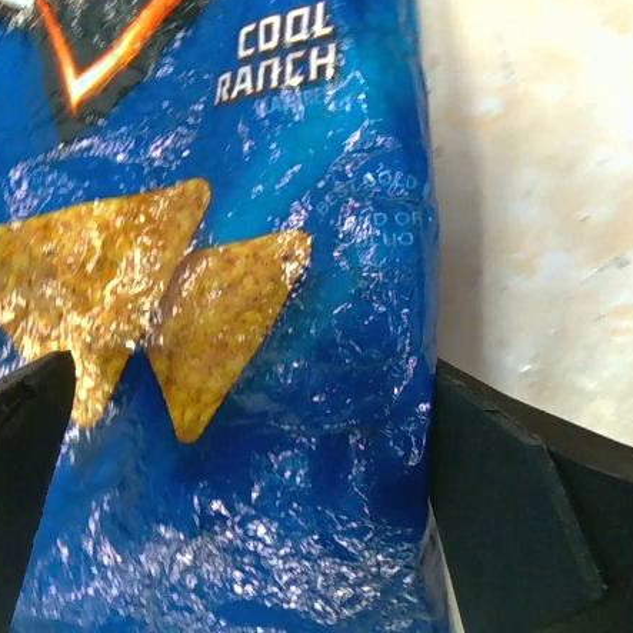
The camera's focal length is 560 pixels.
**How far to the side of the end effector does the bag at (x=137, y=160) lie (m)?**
0.027 m to the left.

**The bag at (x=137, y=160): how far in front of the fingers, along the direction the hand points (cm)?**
4.1 cm.

